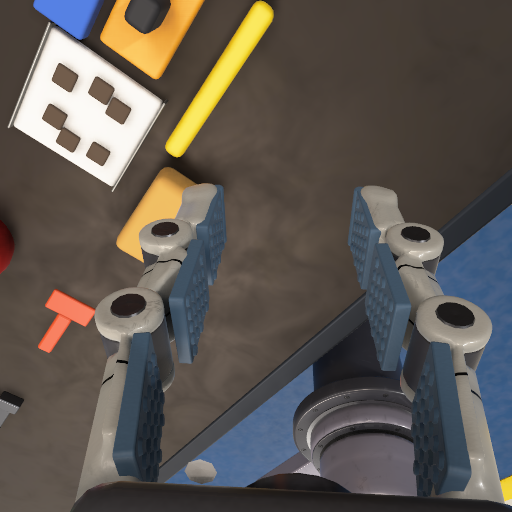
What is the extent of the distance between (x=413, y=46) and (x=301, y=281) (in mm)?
222

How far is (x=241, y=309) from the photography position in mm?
460

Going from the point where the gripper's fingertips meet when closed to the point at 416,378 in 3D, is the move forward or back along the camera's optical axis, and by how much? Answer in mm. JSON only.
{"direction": "back", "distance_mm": 40}

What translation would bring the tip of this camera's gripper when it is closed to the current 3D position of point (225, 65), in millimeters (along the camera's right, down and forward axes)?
(-31, -129, 170)

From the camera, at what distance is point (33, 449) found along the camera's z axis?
25.26 inches

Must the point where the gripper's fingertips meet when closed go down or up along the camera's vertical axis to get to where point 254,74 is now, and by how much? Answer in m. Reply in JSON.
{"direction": "up", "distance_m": 0.130}

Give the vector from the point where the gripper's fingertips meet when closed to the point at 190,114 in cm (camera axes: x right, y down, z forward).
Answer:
(-5.9, -10.2, 19.2)

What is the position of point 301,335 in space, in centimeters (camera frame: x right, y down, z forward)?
(4.9, 8.6, 47.6)

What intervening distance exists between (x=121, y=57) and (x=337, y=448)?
41.0 centimetres

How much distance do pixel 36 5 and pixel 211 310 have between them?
0.978 ft

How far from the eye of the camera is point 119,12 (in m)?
0.30

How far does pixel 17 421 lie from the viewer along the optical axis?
0.60 metres

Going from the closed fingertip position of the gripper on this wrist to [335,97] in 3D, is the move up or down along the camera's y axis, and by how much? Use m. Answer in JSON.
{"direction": "up", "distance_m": 0.115}

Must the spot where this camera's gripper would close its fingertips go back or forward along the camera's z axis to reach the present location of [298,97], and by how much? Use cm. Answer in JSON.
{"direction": "forward", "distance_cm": 19.4}

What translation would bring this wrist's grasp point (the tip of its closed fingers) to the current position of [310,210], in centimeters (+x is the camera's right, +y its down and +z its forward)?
(3.8, -3.6, 24.9)

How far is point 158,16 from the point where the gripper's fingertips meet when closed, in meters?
0.20

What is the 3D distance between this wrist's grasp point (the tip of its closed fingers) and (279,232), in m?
0.27

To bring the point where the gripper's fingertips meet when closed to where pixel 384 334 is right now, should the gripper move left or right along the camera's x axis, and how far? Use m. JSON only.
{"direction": "right", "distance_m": 0.021}

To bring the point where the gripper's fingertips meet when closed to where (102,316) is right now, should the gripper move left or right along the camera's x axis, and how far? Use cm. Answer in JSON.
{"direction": "left", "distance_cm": 4.3}

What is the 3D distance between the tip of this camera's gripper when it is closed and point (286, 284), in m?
0.30
